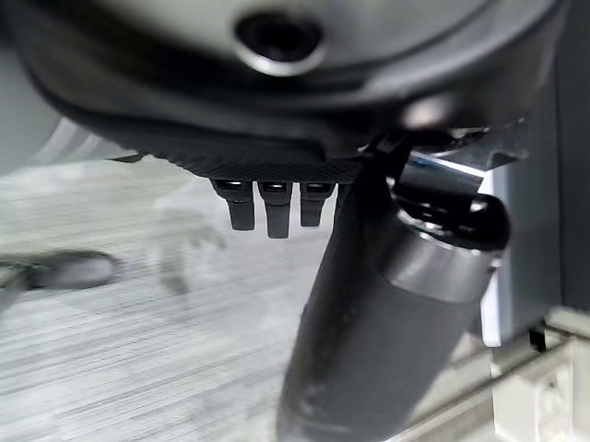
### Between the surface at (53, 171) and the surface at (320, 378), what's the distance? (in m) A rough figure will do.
0.66 meters

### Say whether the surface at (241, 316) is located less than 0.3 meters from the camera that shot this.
Nope

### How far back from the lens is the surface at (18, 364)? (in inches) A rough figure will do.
20 inches

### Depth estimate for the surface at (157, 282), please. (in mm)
592 millimeters

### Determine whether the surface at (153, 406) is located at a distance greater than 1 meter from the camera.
Nope

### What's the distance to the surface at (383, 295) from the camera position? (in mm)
61 millimeters

